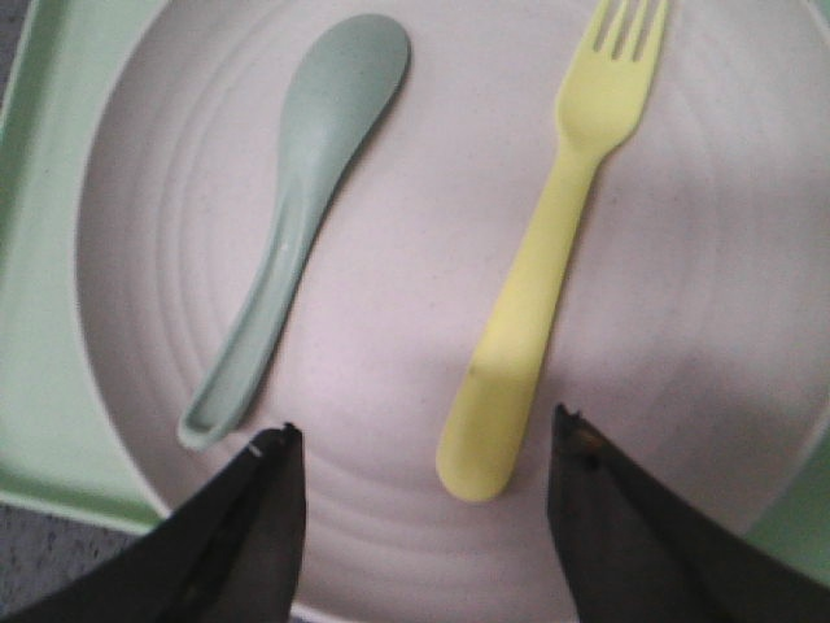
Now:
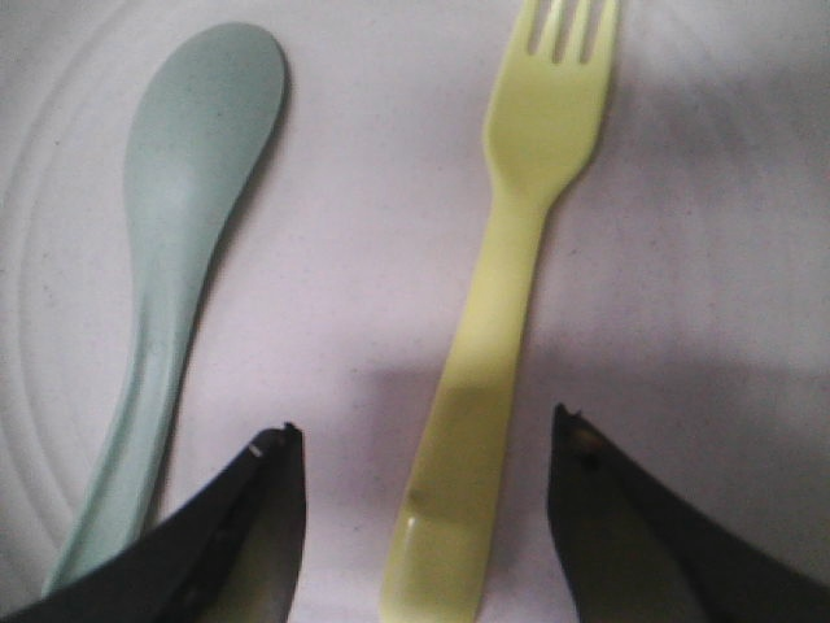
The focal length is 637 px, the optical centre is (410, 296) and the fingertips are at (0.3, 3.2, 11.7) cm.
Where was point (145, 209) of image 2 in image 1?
[294, 139]
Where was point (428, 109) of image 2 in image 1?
[513, 87]
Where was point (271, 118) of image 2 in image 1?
[394, 85]
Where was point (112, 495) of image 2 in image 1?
[239, 355]
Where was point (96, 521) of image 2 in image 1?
[224, 374]
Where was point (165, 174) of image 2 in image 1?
[313, 113]
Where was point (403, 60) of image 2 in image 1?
[498, 50]
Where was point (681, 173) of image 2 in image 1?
[702, 151]
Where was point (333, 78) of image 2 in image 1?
[444, 60]
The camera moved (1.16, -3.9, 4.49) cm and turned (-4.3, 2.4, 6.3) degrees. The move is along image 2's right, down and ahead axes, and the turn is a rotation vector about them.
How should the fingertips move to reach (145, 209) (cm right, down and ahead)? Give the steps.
Same point in image 1: (294, 139)
Lens distortion: small
Corrected for the turn = (294, 139) rotated by (4.3, -2.4, -6.3) degrees = (244, 101)
Shift in y = 101 - 209 = -108 px
Pixels from centre = 101 - 296 = -195 px
Depth = (focal length * move down - pixels from centre * move ahead) / shift = (637 * (-3.9) - (-195) * 4.49) / (-108) = (-2484.3 - (-875.55)) / (-108) = -1608.75 / (-108) = 14.9 cm
Right of the camera = (x - centre x) * depth / focal length = (145 - 410) * 14.9 / 637 = -6.2 cm
Down from the camera = (y - centre y) * depth / focal length = (209 - 296) * 14.9 / 637 = -2.0 cm
Offset = (right, down, depth) - fingertips = (-6.2, -2.0, 14.9) - (0.3, 3.2, 11.7) = (-6.5, -5.2, 3.2) cm
Between the fingers? no
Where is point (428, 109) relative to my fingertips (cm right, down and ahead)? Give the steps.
Same point in image 1: (513, 87)
Lens distortion: small
Corrected for the turn = (513, 87) rotated by (4.3, -2.4, -6.3) degrees = (462, 25)
Shift in y = 25 - 109 = -84 px
Pixels from centre = 25 - 296 = -271 px
Depth = (focal length * move down - pixels from centre * move ahead) / shift = (637 * (-3.9) - (-271) * 4.49) / (-84) = (-2484.3 - (-1216.79)) / (-84) = -1267.51 / (-84) = 15.1 cm
Right of the camera = (x - centre x) * depth / focal length = (428 - 410) * 15.1 / 637 = 0.4 cm
Down from the camera = (y - centre y) * depth / focal length = (109 - 296) * 15.1 / 637 = -4.4 cm
Offset = (right, down, depth) - fingertips = (0.4, -4.4, 15.1) - (0.3, 3.2, 11.7) = (0.1, -7.6, 3.4) cm
Between the fingers? no
